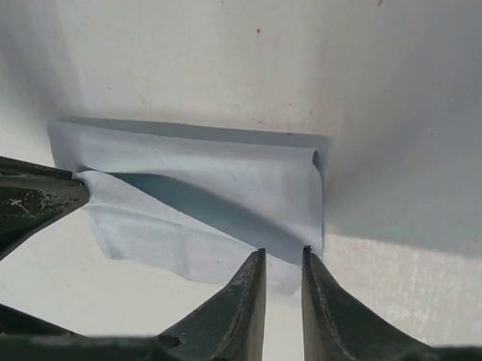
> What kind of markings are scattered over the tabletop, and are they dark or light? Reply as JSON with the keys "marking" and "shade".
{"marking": "small specks", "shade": "dark"}
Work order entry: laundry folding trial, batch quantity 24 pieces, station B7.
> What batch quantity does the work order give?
24 pieces
> Say whether the cloth at pixel (204, 187) is less than 64 millimeters from the pincer tips.
yes
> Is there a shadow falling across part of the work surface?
Yes, there is.
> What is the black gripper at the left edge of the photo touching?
It is touching the edge of a pale grey-blue cloth.
